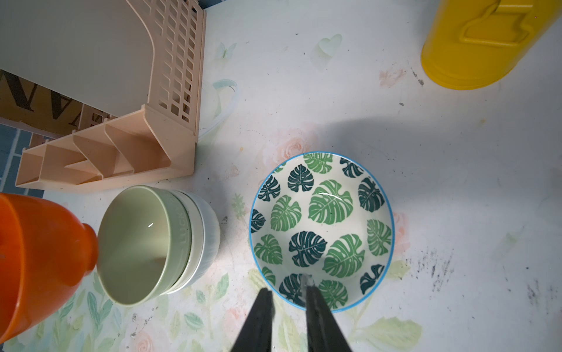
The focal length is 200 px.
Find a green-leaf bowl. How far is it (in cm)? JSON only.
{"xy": [323, 221], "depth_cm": 21.5}
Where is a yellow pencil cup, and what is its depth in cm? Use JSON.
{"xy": [483, 34], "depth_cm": 16.7}
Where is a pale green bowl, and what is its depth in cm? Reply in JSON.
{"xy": [145, 228], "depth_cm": 25.8}
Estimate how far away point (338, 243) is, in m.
0.205
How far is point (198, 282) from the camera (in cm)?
29.6
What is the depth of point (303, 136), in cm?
28.3
